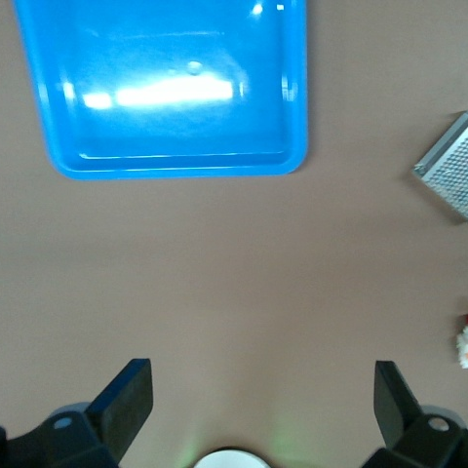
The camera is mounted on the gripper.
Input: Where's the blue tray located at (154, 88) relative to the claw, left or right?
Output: left
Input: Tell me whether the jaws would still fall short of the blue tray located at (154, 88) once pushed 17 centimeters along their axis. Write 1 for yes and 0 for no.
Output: 1
